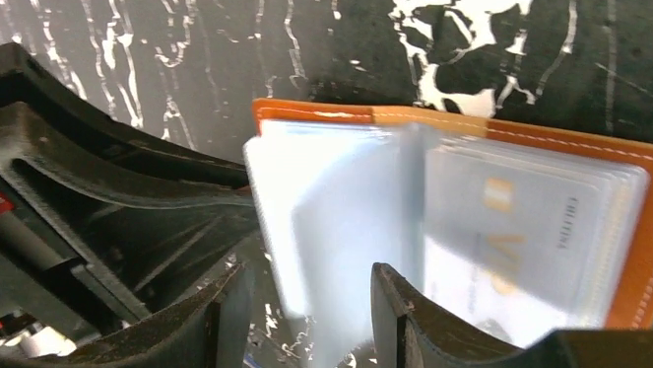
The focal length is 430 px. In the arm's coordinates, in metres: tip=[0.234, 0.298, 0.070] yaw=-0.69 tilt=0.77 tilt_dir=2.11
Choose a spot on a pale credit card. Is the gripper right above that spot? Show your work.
Pale credit card: at (514, 256)
Where the gripper would land: (349, 241)
Gap right in the image ≈ 0.054 m
Gap up in the image ≈ 0.011 m, ignoring height (the point only appears below the landing spot because of the viewpoint)
Image right, in the arm's axes = (cos(yaw), sin(yaw)) = (cos(-0.69), sin(-0.69)) = (0.771, -0.637)
Image up, in the arm's axes = (-sin(yaw), cos(yaw)) = (0.637, 0.771)
Move = gap right * image right + gap up * image up = 0.054 * (0.771, -0.637) + 0.011 * (0.637, 0.771) = (0.049, -0.026) m
New position = tip + move = (0.234, 0.298) + (0.049, -0.026) = (0.283, 0.272) m
Distance to move = sqrt(0.049^2 + (-0.026)^2) = 0.055 m
Lined up (within 0.02 m)? 0.055 >= 0.02, so no
